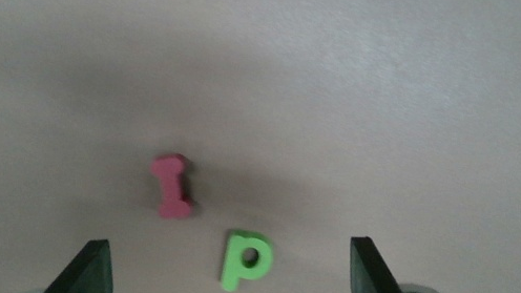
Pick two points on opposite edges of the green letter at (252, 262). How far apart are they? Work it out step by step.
Actual size ≈ 2.4 cm
Opposite edges: (225, 259), (270, 265)
Apparent size = √((270 − 225)² + (265 − 259)²) = 45 px
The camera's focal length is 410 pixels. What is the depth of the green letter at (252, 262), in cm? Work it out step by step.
Depth = focal length × actual size ÷ apparent size = 410 × 2.4 ÷ 45 = 21.9 cm
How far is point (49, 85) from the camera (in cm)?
21.1
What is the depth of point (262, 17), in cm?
20.9
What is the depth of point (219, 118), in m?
0.214
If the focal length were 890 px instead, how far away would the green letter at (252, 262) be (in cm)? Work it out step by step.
Depth = focal length × actual size ÷ apparent size = 890 × 2.4 ÷ 45 = 47.5 cm
